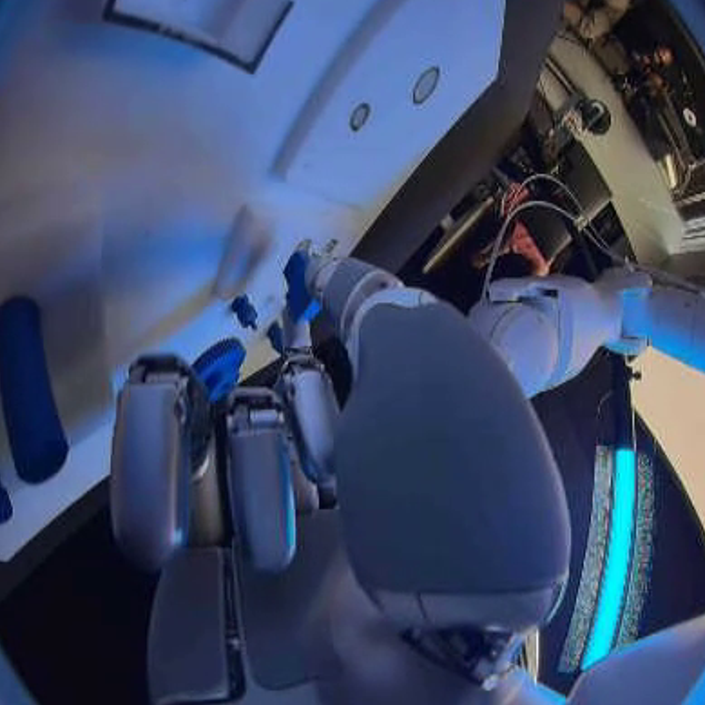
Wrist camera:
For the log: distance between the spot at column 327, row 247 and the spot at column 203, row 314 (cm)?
9.9cm or so.
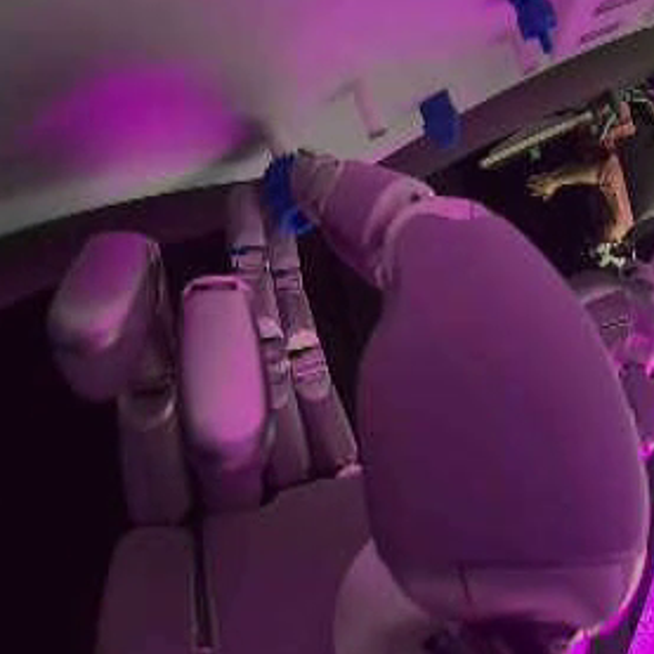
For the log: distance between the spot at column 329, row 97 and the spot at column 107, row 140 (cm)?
7.8cm or so.
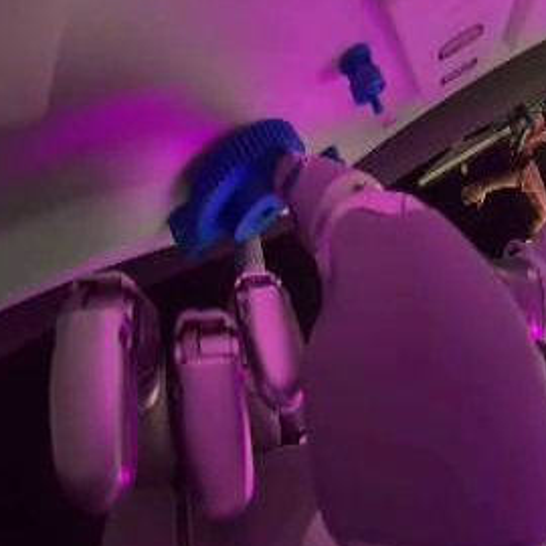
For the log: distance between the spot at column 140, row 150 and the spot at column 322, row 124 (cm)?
9.3cm or so.
